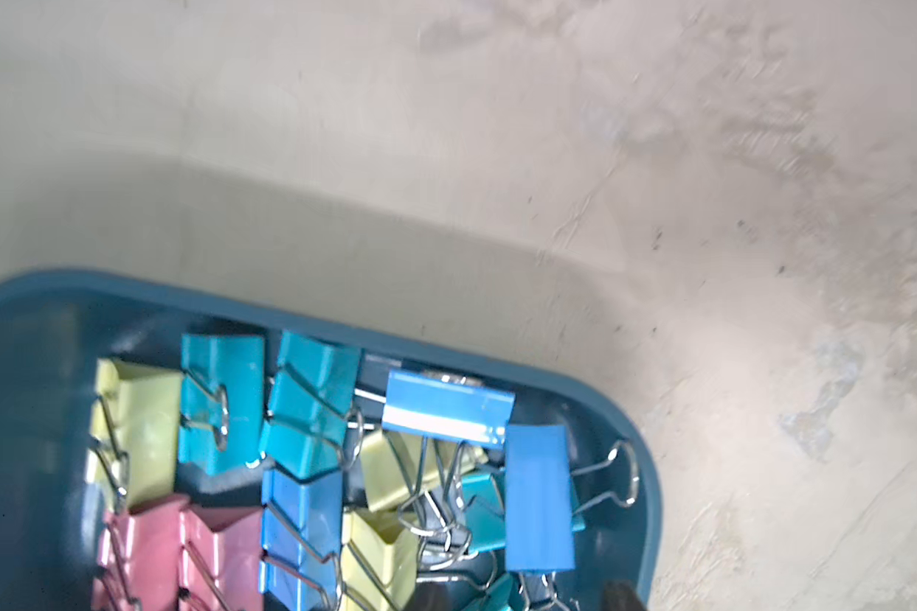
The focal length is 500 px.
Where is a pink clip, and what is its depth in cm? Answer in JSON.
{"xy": [220, 560], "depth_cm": 20.1}
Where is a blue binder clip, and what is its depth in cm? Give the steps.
Position in the image: (220, 400)
Edges: (219, 473), (223, 336)
Apparent span = √((223 - 219)² + (473 - 336)²) = 137 px
True span ≈ 5.4 cm
Depth = focal length · true span / apparent span = 500 · 5.4 / 137 = 19.7 cm
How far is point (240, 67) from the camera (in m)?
0.22
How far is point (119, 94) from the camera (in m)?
0.21
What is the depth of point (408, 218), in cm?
22.8
